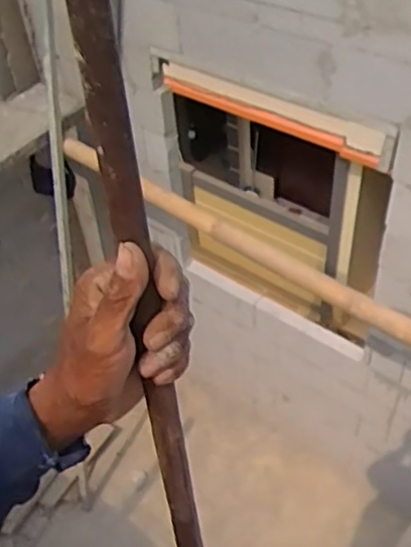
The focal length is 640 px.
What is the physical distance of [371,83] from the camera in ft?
6.526

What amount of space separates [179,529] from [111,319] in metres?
0.249

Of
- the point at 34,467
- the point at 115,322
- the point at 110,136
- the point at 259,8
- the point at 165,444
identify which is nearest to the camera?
the point at 110,136

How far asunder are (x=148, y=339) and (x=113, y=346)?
0.029 metres

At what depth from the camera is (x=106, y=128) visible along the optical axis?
0.337 meters

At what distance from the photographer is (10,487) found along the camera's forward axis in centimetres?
42.8

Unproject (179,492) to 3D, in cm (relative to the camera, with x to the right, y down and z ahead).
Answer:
(-2.0, 16.8, 49.8)

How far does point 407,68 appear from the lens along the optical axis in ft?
6.153

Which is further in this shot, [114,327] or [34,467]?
[34,467]

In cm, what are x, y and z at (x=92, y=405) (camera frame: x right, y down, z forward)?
(-7.1, 8.2, 40.3)

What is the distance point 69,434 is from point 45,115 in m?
2.353

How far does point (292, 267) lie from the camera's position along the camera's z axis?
2.274 metres

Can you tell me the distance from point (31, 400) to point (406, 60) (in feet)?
5.763

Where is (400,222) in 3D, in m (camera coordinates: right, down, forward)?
(0.713, -0.187, 2.348)

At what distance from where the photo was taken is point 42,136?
259.5cm

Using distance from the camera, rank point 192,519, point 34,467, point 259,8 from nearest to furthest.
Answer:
point 34,467 < point 192,519 < point 259,8

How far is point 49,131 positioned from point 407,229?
145.1 centimetres

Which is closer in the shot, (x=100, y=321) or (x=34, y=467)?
(x=100, y=321)

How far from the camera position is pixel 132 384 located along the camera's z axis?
42.4 cm

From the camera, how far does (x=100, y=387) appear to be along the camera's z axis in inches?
15.40

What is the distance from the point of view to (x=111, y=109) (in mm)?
329

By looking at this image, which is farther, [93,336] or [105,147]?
[93,336]

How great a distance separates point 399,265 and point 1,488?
221.6cm
